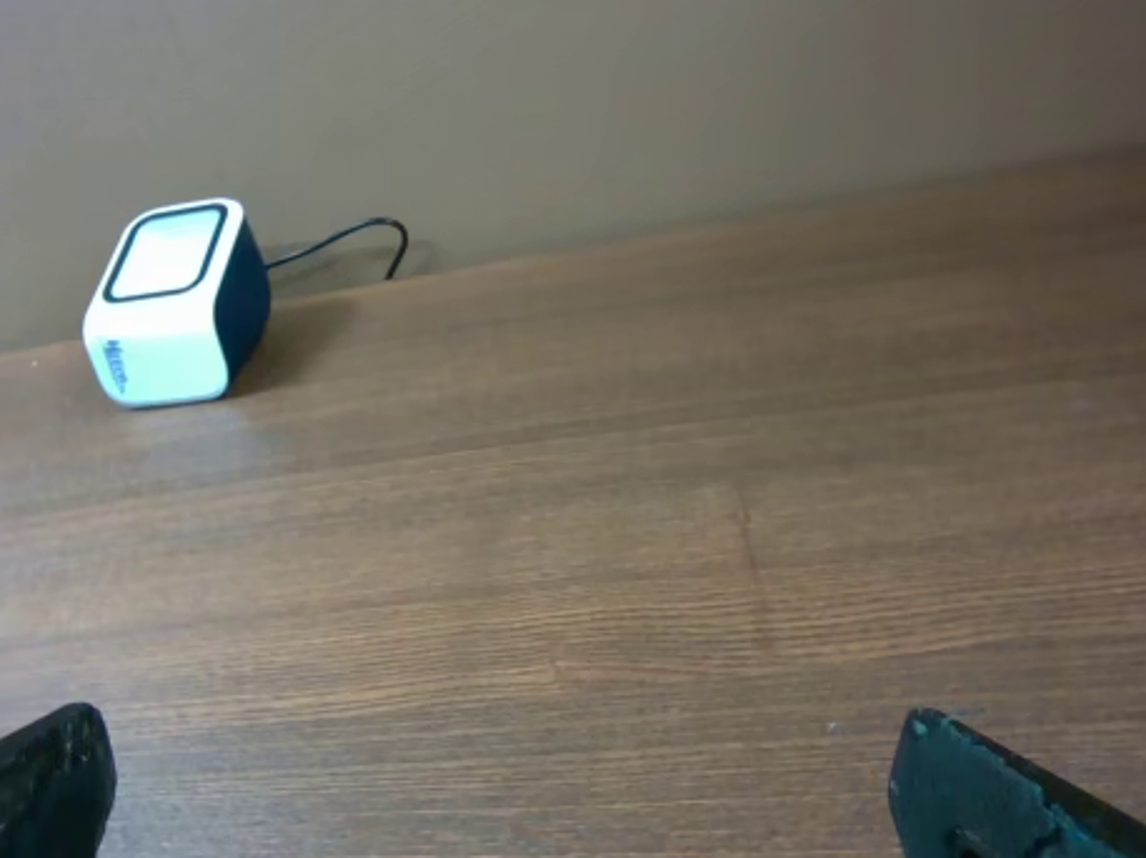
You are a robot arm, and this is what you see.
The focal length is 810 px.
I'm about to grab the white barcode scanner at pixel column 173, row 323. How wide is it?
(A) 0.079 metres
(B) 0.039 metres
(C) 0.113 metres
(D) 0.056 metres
C
